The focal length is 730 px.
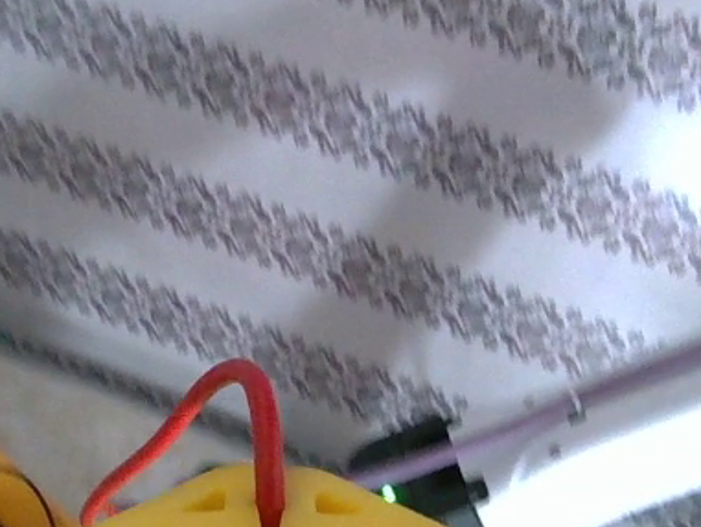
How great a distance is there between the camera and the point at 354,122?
2.181 feet

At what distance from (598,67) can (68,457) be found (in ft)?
1.900

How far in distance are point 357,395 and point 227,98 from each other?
33.6 centimetres

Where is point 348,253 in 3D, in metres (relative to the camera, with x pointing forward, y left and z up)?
(0.716, 0.003, 0.010)

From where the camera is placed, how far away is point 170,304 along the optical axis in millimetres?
769

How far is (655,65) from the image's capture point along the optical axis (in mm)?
617

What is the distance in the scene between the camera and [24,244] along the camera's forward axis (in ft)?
2.510

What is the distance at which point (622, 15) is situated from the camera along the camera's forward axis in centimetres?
60.5

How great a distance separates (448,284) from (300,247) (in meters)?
0.147

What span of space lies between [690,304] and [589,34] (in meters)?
0.264

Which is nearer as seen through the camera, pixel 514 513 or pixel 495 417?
pixel 514 513

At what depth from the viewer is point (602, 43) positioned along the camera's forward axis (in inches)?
24.21

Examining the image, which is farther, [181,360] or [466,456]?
[181,360]

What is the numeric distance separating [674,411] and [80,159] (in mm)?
591

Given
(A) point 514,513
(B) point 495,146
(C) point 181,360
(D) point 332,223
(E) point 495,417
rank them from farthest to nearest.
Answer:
(C) point 181,360, (D) point 332,223, (B) point 495,146, (E) point 495,417, (A) point 514,513

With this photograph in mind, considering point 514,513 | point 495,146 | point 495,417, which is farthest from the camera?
point 495,146

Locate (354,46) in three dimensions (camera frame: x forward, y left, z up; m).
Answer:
(0.638, -0.002, 0.191)

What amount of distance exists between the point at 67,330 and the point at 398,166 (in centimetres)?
42.3

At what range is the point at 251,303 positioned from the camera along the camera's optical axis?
0.753m

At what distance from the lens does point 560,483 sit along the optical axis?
1.112 feet

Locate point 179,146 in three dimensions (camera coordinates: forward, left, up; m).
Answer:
(0.696, 0.168, 0.115)

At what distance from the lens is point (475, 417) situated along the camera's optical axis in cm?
37.7
